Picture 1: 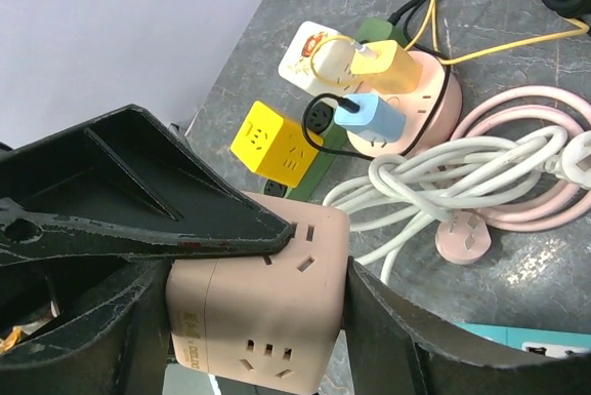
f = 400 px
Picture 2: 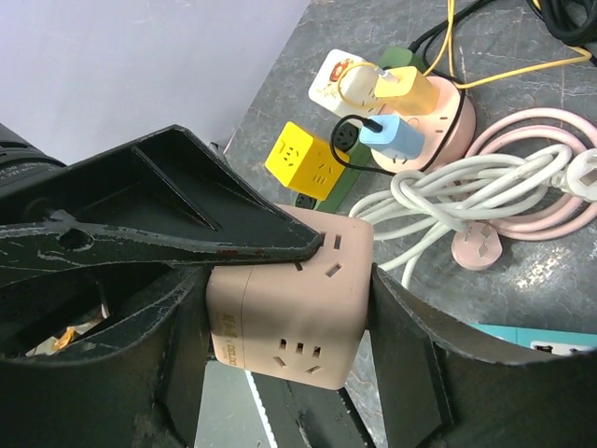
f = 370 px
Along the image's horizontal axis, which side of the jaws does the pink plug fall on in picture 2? right
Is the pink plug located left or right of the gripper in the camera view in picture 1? right
